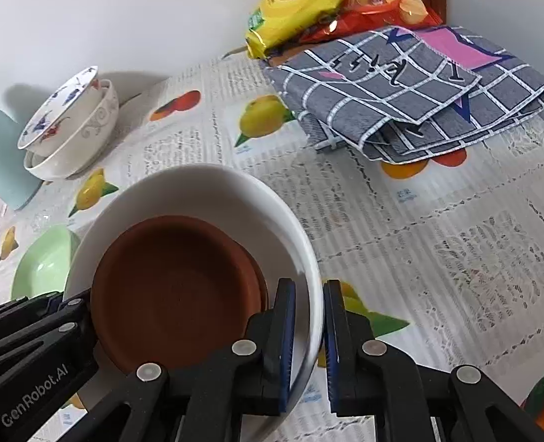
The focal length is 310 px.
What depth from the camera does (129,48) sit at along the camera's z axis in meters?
0.432

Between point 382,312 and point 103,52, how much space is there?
1.850ft

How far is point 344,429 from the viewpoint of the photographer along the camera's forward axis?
0.158 m

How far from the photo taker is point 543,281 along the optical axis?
152 millimetres

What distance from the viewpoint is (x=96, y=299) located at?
0.113m

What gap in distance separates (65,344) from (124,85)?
1.738ft

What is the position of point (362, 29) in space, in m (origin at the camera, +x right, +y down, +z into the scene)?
(0.114, -0.257, 0.340)

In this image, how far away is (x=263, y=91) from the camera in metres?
0.365

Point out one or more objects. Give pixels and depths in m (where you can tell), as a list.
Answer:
- folded grey checked cloth (412, 90): 0.252 m
- larger white bowl (78, 150): 0.356 m
- blue-patterned bowl (59, 110)

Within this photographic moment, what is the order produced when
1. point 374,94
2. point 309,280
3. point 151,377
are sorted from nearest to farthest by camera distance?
point 151,377
point 309,280
point 374,94

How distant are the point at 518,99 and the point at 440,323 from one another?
0.224 metres

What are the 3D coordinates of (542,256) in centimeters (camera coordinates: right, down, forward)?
(19.7, 2.9, 16.1)

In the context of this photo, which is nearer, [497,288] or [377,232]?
[497,288]

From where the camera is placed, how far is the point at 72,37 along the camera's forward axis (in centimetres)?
37.8

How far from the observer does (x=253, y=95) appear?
366 millimetres

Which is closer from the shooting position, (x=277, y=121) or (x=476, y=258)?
(x=476, y=258)

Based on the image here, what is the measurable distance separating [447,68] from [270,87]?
0.216 meters

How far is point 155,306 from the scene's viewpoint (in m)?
0.126
